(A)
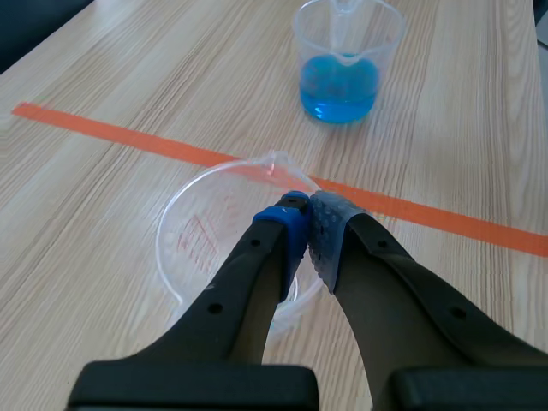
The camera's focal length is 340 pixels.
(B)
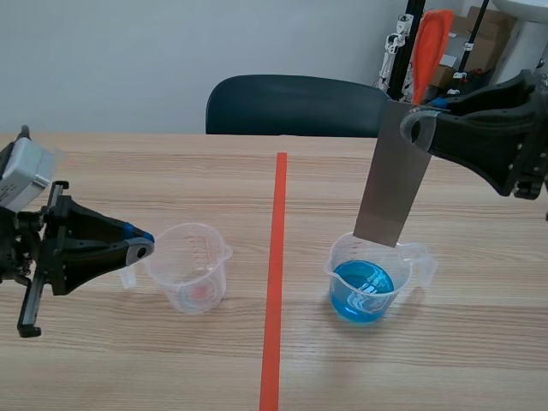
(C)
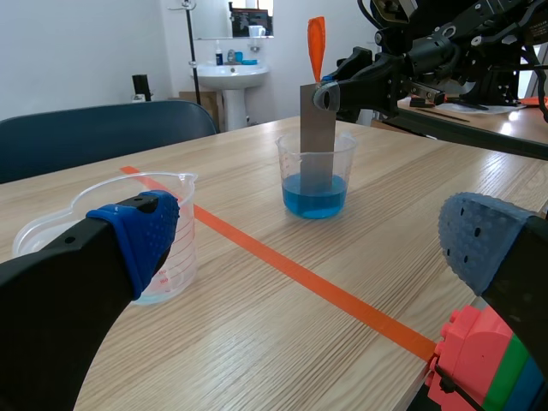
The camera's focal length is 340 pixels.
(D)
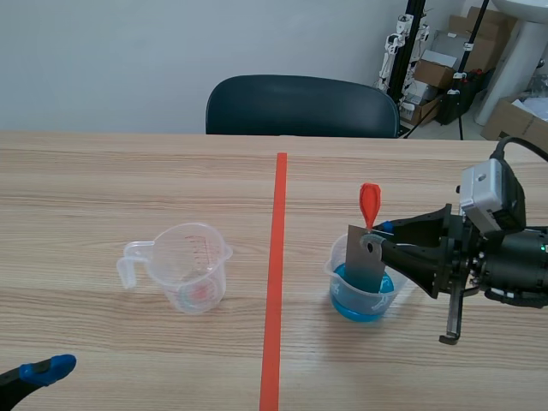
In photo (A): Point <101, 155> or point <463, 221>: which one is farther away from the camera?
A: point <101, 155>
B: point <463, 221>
A
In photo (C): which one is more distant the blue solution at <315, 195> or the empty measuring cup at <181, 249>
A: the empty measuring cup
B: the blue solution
B
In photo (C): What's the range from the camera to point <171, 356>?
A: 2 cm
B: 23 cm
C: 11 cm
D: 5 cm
B
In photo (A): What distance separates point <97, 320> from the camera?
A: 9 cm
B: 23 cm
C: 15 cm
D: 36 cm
B
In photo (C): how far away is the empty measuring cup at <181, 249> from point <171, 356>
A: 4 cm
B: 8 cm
B
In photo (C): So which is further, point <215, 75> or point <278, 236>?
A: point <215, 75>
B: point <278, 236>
A
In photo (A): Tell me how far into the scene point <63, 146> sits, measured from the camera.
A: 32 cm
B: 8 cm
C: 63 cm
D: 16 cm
A
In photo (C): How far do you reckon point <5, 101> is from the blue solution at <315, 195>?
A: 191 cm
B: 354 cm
A
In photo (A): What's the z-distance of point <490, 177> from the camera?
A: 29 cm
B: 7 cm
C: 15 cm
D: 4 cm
A
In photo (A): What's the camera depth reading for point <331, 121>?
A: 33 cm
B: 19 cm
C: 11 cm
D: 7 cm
A
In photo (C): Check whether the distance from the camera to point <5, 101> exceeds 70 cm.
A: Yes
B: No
A
